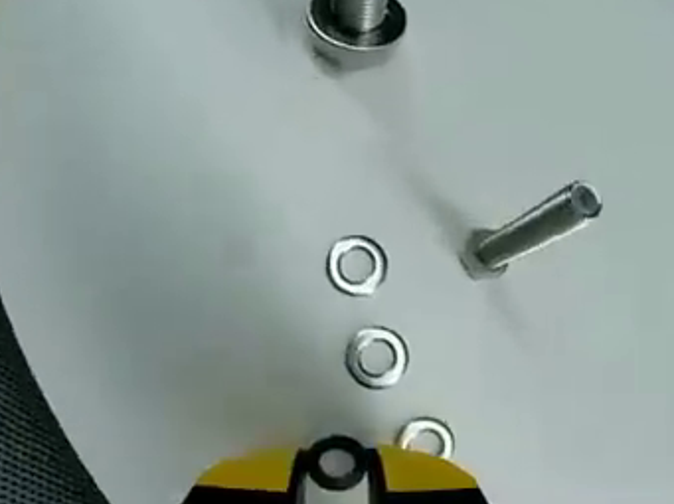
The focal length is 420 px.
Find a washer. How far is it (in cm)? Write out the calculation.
Location: (350, 246)
Edge pixels: (327, 265), (386, 265)
Apparent size = 386 - 327 = 59 px
Real size ≈ 1.9 cm
Depth = focal length · real size / apparent size = 420 · 1.9 / 59 = 13.5 cm
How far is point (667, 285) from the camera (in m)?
0.14
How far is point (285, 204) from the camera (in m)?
0.14
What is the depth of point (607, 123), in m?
0.15
